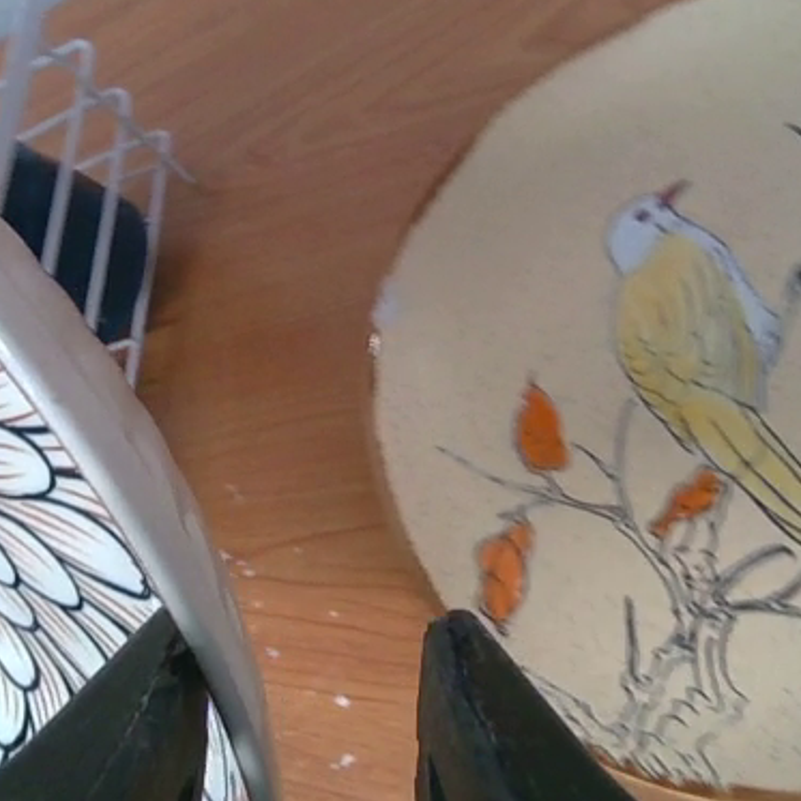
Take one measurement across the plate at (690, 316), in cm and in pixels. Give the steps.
Physical size ≈ 19.5 cm
Opposite edges: (687, 1), (687, 789)
Size in pixels = 789 − 1 = 788 px
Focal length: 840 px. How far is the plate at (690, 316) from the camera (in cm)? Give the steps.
Depth = focal length × physical size ÷ size in pixels = 840 × 19.5 ÷ 788 = 20.8 cm
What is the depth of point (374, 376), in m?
0.257
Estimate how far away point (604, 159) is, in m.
0.234
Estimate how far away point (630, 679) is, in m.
0.191
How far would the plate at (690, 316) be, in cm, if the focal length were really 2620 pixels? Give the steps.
Depth = focal length × physical size ÷ size in pixels = 2620 × 19.5 ÷ 788 = 64.8 cm
